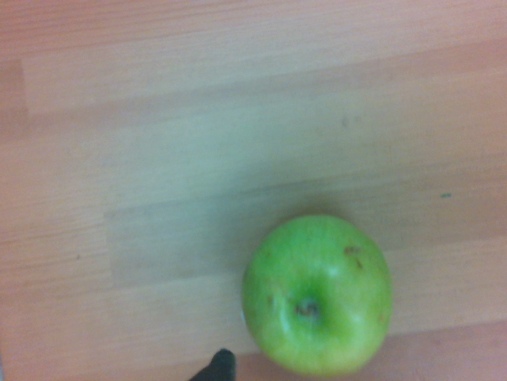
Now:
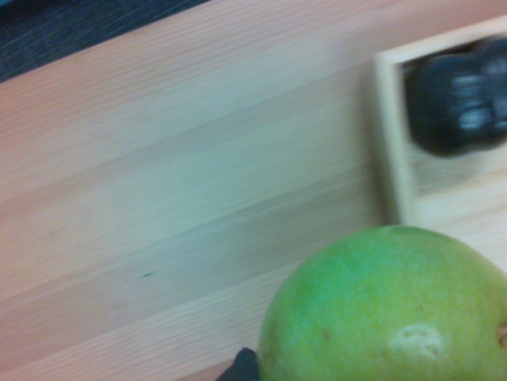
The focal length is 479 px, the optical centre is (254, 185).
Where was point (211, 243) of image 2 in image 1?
out of view
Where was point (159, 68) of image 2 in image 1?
out of view
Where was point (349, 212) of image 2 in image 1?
out of view
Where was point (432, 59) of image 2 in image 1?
out of view
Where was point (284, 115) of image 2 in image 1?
out of view
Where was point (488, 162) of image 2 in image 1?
out of view
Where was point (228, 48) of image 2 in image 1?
out of view
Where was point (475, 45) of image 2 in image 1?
out of view
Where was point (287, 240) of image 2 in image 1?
out of view
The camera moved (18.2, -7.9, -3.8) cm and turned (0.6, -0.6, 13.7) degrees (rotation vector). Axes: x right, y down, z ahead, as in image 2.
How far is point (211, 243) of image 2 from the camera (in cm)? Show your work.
Same point in image 1: out of view, so can't triangulate
Estimated depth ≈ 29.4 cm
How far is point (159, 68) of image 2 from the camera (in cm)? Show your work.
Same point in image 1: out of view, so can't triangulate
Estimated depth ≈ 29.3 cm
